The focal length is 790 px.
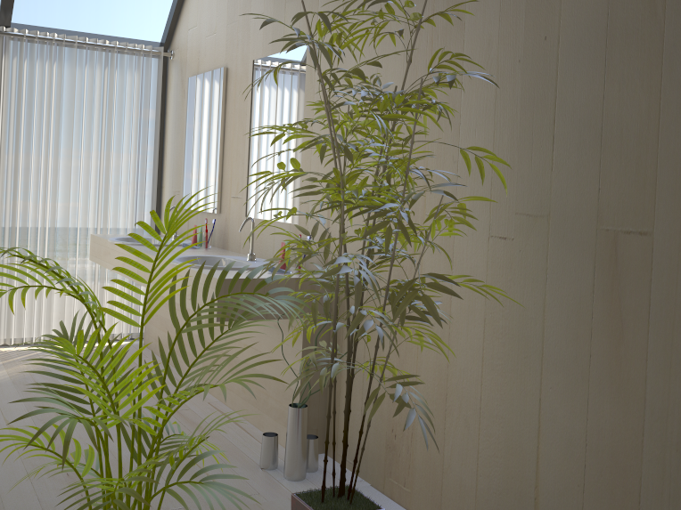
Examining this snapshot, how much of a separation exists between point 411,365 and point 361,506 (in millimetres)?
765

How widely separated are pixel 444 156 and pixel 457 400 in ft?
2.76

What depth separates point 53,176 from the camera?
5233 mm

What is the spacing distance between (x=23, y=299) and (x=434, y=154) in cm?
147

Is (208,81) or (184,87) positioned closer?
(208,81)

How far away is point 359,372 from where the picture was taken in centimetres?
328

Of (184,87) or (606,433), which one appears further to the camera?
(184,87)

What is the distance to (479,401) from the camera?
103 inches

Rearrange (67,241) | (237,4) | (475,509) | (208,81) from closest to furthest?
(475,509), (237,4), (208,81), (67,241)

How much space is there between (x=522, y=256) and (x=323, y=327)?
1.01m

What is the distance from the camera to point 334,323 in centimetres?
216

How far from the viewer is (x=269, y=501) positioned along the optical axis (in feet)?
9.78

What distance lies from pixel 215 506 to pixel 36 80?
3.40 meters

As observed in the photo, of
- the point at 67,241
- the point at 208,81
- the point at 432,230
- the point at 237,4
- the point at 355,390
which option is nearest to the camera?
the point at 432,230

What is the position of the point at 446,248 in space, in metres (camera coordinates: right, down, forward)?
(0.37, -0.02, 2.77)

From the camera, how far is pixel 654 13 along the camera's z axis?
200 cm

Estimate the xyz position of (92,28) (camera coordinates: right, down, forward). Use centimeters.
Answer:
(-474, -433, 1469)

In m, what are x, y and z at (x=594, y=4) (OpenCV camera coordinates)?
(0.71, -0.70, 2.17)

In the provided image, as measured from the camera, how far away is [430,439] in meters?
2.86

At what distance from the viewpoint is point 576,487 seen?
226 centimetres

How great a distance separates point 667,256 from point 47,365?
1574 mm

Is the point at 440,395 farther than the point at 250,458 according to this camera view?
No

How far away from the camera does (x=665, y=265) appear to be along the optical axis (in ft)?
6.54
